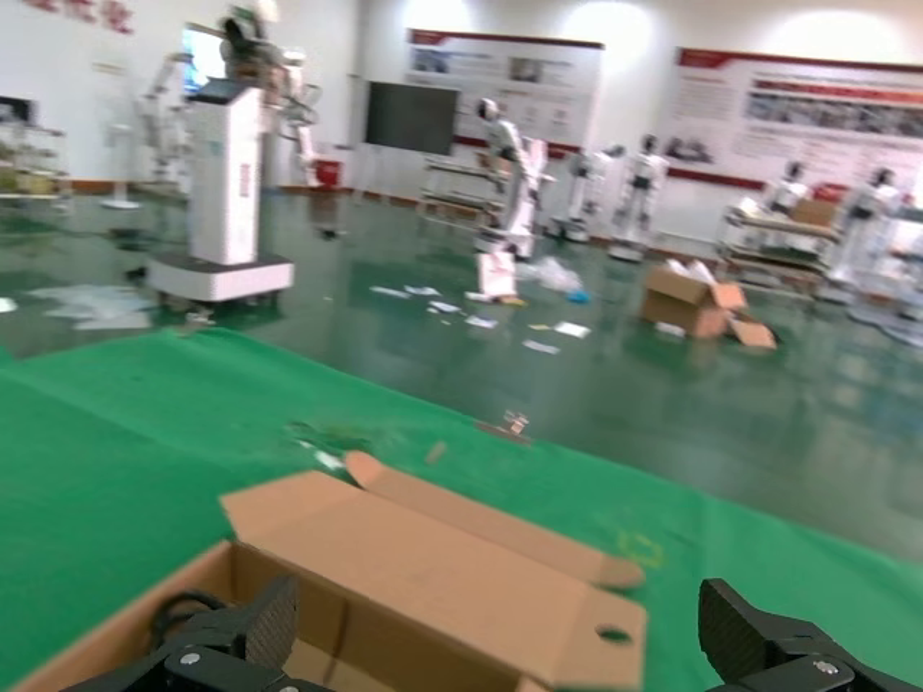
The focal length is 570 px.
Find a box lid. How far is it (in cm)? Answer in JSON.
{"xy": [463, 587], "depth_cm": 41.2}
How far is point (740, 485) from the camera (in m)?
2.261
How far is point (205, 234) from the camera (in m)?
2.840
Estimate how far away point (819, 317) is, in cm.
510.4
